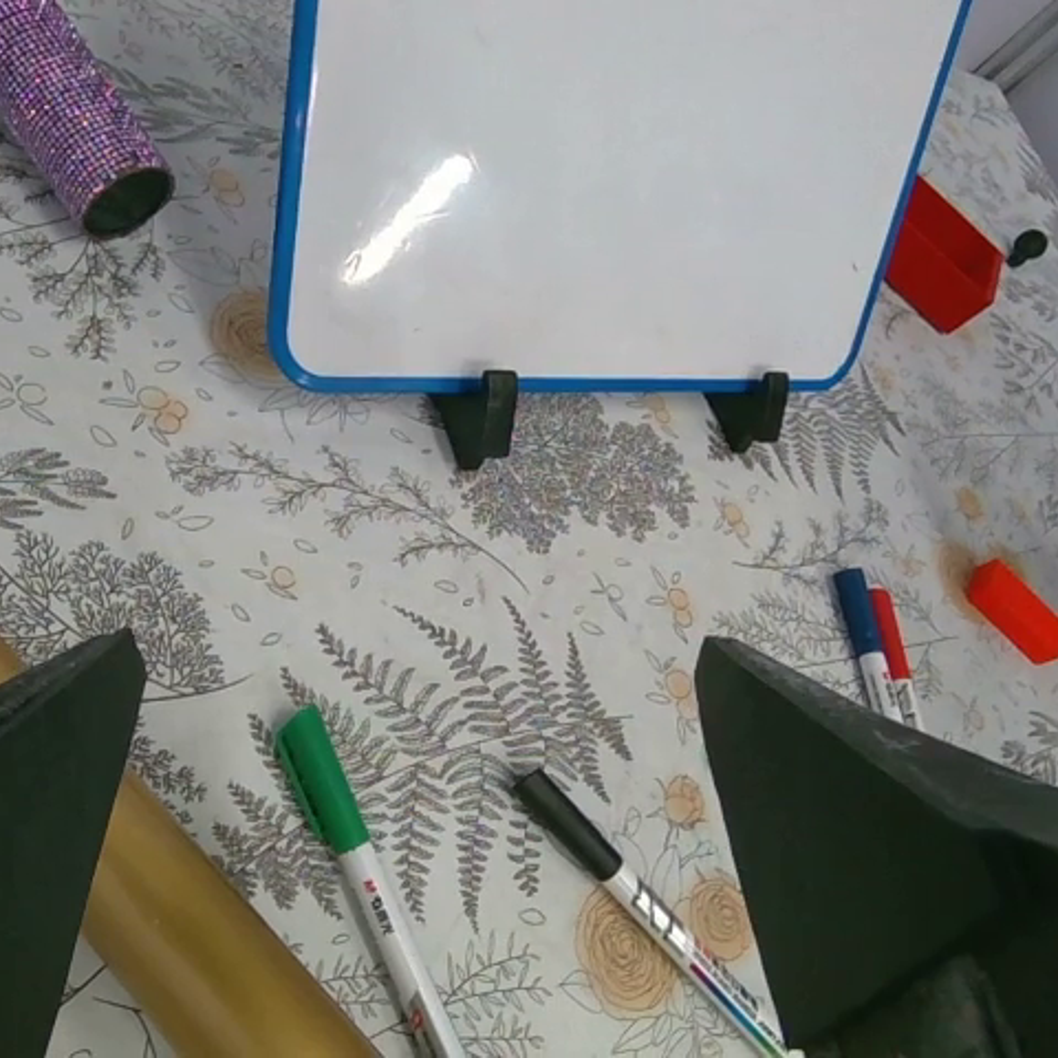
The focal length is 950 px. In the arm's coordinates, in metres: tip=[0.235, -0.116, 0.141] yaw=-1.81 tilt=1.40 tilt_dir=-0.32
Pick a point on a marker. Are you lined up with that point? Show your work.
Marker: pixel (303, 743)
Going straight down, the gripper lands at: (199, 827)
Offset right in the image ≈ 0.024 m
Offset up in the image ≈ 0.024 m
Image right, in the arm's axes = (cos(yaw), sin(yaw)) = (cos(-1.81), sin(-1.81)) = (-0.237, -0.972)
Image up, in the arm's axes = (-sin(yaw), cos(yaw)) = (0.972, -0.237)
Move = offset right · image right + offset up · image up = 0.024 · (-0.237, -0.972) + 0.024 · (0.972, -0.237) = (0.018, -0.029) m
Target = tip + move = (0.235, -0.116) + (0.018, -0.029) = (0.253, -0.145) m
Length of the move = √(0.018² + (-0.029)²) = 0.034 m
Lined up (within 0.02 m)? 0.034 ≥ 0.02, so no
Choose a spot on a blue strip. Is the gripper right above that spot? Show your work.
Blue strip: pixel (336, 384)
Going straight down, the gripper lands at: (199, 827)
Offset right in the image ≈ 0.023 m
Offset up in the image ≈ 0.142 m
Image right, in the arm's axes = (cos(yaw), sin(yaw)) = (cos(-1.81), sin(-1.81)) = (-0.237, -0.972)
Image up, in the arm's axes = (-sin(yaw), cos(yaw)) = (0.972, -0.237)
Move = offset right · image right + offset up · image up = 0.023 · (-0.237, -0.972) + 0.142 · (0.972, -0.237) = (0.133, -0.056) m
Target = tip + move = (0.235, -0.116) + (0.133, -0.056) = (0.368, -0.172) m
Length of the move = √(0.133² + (-0.056)²) = 0.144 m
Lined up (within 0.02 m)? 0.144 ≥ 0.02, so no
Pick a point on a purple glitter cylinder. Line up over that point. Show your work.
Purple glitter cylinder: pixel (102, 170)
Going straight down, the gripper lands at: (199, 827)
Offset right in the image ≈ -0.062 m
Offset up in the image ≈ 0.189 m
Image right, in the arm's axes = (cos(yaw), sin(yaw)) = (cos(-1.81), sin(-1.81)) = (-0.237, -0.972)
Image up, in the arm's axes = (-sin(yaw), cos(yaw)) = (0.972, -0.237)
Move = offset right · image right + offset up · image up = -0.062 · (-0.237, -0.972) + 0.189 · (0.972, -0.237) = (0.198, 0.015) m
Target = tip + move = (0.235, -0.116) + (0.198, 0.015) = (0.433, -0.101) m
Length of the move = √(0.198² + 0.015²) = 0.199 m
Lined up to begin with (within 0.02 m)? 0.199 ≥ 0.02, so no
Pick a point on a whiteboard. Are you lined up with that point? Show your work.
Whiteboard: pixel (596, 181)
Going straight down, the gripper lands at: (199, 827)
Offset right in the image ≈ 0.095 m
Offset up in the image ≈ 0.218 m
Image right, in the arm's axes = (cos(yaw), sin(yaw)) = (cos(-1.81), sin(-1.81)) = (-0.237, -0.972)
Image up, in the arm's axes = (-sin(yaw), cos(yaw)) = (0.972, -0.237)
Move = offset right · image right + offset up · image up = 0.095 · (-0.237, -0.972) + 0.218 · (0.972, -0.237) = (0.189, -0.144) m
Target = tip + move = (0.235, -0.116) + (0.189, -0.144) = (0.424, -0.260) m
Length of the move = √(0.189² + (-0.144)²) = 0.238 m
Lined up (within 0.02 m)? 0.238 ≥ 0.02, so no
